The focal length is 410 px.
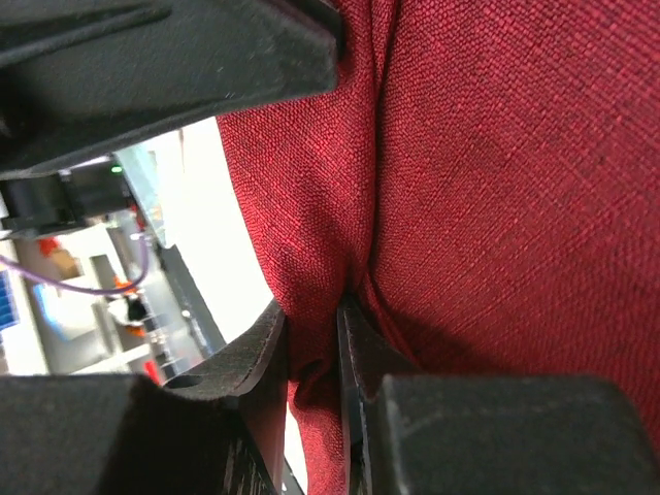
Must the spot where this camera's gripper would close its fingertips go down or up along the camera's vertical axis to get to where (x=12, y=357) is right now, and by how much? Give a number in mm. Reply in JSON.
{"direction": "down", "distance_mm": 478}

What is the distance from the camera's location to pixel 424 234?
106mm

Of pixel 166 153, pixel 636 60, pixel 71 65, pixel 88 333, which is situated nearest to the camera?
pixel 636 60

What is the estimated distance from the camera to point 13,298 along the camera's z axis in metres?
1.901

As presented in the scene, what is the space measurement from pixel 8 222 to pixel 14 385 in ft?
1.558

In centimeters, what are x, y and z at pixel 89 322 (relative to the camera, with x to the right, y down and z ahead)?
(-118.9, 35.4, 195.7)

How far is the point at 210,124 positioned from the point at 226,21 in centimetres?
14.4

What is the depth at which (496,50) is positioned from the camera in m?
0.075

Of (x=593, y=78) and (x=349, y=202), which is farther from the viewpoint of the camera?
(x=349, y=202)

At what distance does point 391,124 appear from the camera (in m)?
0.103

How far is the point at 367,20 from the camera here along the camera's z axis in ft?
0.302

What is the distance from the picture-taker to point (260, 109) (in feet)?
0.353

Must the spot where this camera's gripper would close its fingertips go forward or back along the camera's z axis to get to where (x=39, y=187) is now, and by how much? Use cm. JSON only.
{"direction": "forward", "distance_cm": 27.7}

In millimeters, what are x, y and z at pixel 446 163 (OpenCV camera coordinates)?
(26, -20, 93)

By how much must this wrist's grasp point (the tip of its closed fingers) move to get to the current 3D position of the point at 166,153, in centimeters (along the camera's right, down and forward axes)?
(-10.7, -8.5, 12.4)

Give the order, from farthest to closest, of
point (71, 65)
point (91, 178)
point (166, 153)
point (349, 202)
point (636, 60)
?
point (91, 178), point (166, 153), point (349, 202), point (71, 65), point (636, 60)

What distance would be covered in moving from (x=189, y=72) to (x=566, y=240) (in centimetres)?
8.3

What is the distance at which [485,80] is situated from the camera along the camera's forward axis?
79 millimetres

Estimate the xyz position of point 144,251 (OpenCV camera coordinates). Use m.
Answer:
(-0.266, 0.002, 0.571)

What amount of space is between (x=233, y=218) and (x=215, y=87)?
0.485ft

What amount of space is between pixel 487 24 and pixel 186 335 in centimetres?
50.8

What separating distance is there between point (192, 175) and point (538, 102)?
0.796ft

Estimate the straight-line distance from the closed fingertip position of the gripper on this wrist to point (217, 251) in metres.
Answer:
0.157

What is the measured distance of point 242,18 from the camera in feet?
0.251

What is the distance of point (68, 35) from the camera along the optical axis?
74mm

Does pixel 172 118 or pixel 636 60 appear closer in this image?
pixel 636 60

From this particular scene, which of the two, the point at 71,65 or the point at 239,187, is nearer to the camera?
the point at 71,65
